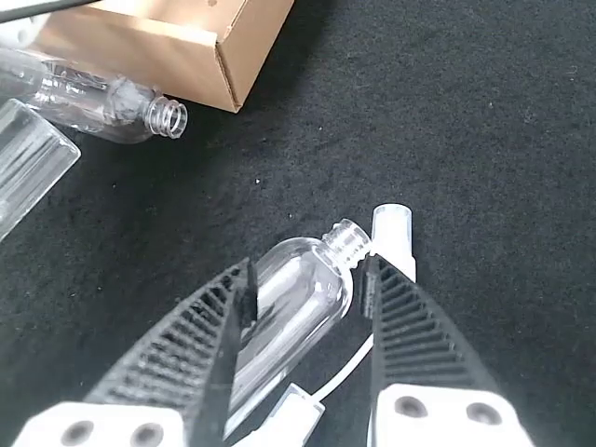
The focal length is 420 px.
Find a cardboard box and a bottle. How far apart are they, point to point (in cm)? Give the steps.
Cardboard box: pixel (201, 50), depth ≈ 18.2 cm
Bottle: pixel (116, 109), depth ≈ 19.2 cm
Offset in the image plane ≈ 4.7 cm
Depth offset = 19.2 - 18.2 = 1.0 cm
Total distance = sqrt(offset in the image plane^2 + depth offset^2) = sqrt(4.7^2 + 1.0^2) = 4.8 cm
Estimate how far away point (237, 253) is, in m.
0.20
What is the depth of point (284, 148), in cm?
21.6
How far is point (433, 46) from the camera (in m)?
0.23
